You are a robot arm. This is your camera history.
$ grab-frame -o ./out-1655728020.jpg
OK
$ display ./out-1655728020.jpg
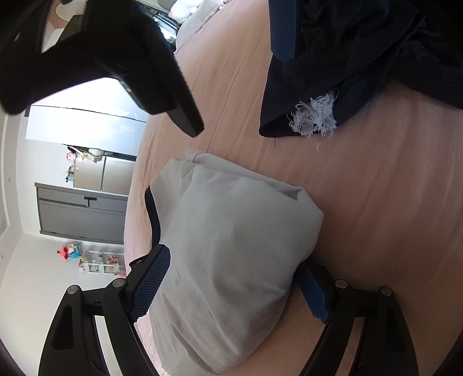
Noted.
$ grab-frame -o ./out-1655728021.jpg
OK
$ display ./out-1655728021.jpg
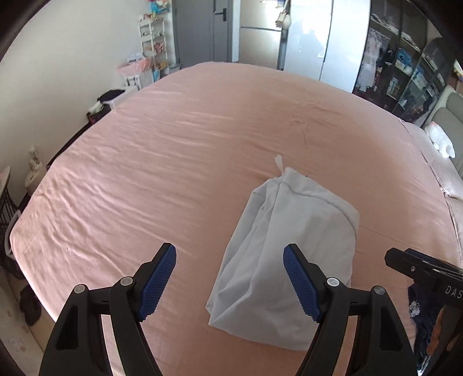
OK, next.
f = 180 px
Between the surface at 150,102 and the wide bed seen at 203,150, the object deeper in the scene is the surface at 150,102.
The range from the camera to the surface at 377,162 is 1.3 feet.
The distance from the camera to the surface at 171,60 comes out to 6.4 feet.
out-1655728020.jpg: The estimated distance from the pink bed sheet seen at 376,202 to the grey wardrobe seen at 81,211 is 10.0 feet.
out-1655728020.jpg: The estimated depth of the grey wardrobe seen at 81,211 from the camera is 6.6 feet.
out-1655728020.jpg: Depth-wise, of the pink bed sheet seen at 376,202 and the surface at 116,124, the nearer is the pink bed sheet seen at 376,202.
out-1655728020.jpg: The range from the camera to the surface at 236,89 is 0.5 feet.
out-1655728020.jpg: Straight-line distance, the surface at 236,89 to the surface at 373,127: 0.5 feet.
